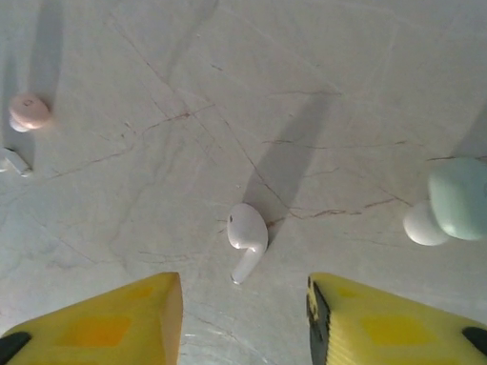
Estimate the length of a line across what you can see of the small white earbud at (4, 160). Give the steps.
Actual span ≈ 1.4 cm
Edges: (3, 172), (6, 148)
Apparent span = √((6 − 3)² + (172 − 148)²) = 24 px
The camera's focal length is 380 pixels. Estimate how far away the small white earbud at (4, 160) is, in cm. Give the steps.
Distance = focal length × actual span ÷ apparent span = 380 × 1.4 ÷ 24 = 22.2 cm
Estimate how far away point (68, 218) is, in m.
0.206
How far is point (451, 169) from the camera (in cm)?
9.8
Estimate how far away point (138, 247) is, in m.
0.179
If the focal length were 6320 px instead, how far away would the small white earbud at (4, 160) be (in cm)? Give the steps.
Distance = focal length × actual span ÷ apparent span = 6320 × 1.4 ÷ 24 = 368.7 cm
